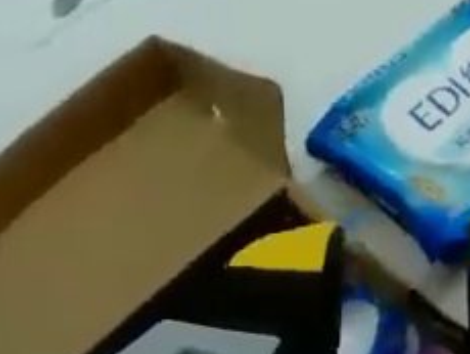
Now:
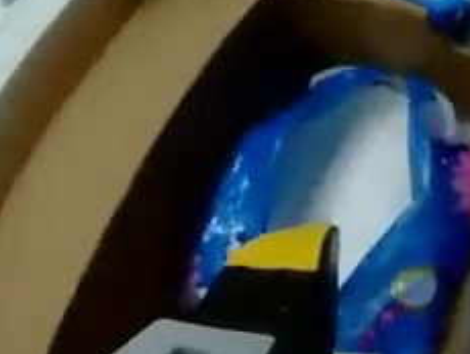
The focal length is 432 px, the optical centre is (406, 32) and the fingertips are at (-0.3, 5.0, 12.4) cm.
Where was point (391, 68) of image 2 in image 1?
[375, 290]
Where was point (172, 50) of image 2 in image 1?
[186, 185]
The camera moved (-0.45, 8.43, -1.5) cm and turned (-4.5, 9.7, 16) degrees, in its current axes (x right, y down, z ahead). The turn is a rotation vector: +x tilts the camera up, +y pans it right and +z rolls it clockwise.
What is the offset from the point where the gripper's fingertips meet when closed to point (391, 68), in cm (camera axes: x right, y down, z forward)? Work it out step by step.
Match in image 1: (375, 290)
Lens distortion: too large to triangulate
Depth by eye ≈ 17.8 cm
Right of the camera = (x - centre x) × depth / focal length = (391 - 406) × 17.8 / 432 = -0.6 cm
Down from the camera = (y - centre y) × depth / focal length = (68 - 32) × 17.8 / 432 = 1.5 cm
Offset = (right, down, depth) - fingertips = (-0.6, 1.5, 17.8) - (-0.3, 5.0, 12.4) = (-0.3, -3.5, 5.4) cm
Is that point where the fingertips would close? no
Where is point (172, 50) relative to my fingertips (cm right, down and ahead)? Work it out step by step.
Match in image 1: (186, 185)
Lens distortion: too large to triangulate
Depth by eye ≈ 16.3 cm
Right of the camera ≈ -9.9 cm
Down from the camera ≈ 0.7 cm
Offset = (right, down, depth) - fingertips = (-9.9, 0.7, 16.3) - (-0.3, 5.0, 12.4) = (-9.6, -4.3, 3.9) cm
Is that point where the fingertips would close? no
